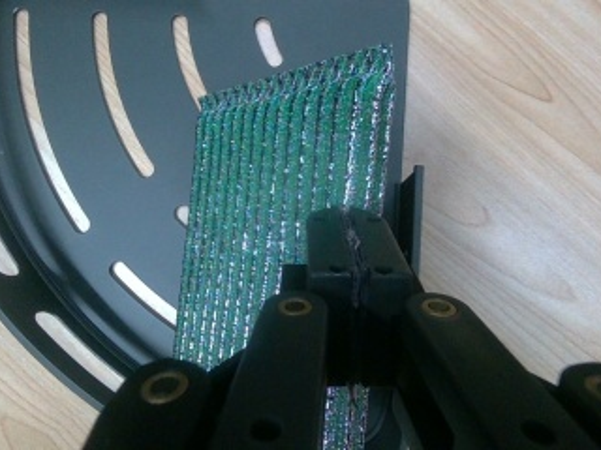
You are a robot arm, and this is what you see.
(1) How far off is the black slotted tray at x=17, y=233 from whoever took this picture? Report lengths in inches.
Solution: 7.6 in
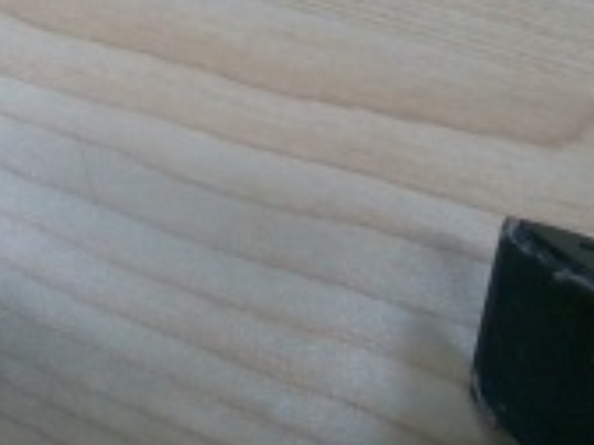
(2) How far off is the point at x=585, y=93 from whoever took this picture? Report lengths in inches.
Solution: 5.5 in
